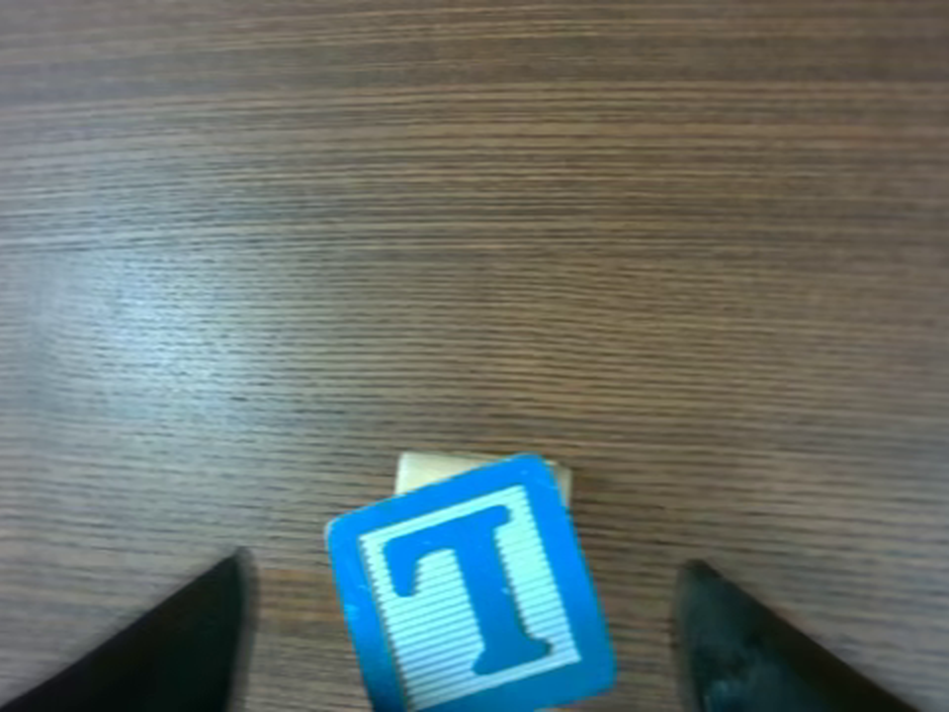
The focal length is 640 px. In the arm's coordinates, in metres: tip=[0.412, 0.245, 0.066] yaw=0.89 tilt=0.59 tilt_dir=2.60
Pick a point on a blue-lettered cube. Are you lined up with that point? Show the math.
Blue-lettered cube: pixel (445, 651)
Spot straight below the gripper: (462, 590)
Error right in the picture ≈ 0.000 m
Error up in the picture ≈ -0.001 m
Picture right, in the arm's axes = (cos(yaw), sin(yaw)) = (cos(0.89), sin(0.89)) = (0.629, 0.777)
Picture up, in the arm's axes = (-sin(yaw), cos(yaw)) = (-0.777, 0.629)
Move = error right × picture right + error up × picture up = 0.000 × (0.629, 0.777) + (-0.001) × (-0.777, 0.629) = (0.001, -0.001) m
Target = tip + move = (0.412, 0.245) + (0.001, -0.001) = (0.413, 0.244) m
Distance to move = √(0.001² + (-0.001)²) = 0.001 m
Lined up (within 0.02 m)? 0.001 < 0.02, so yes
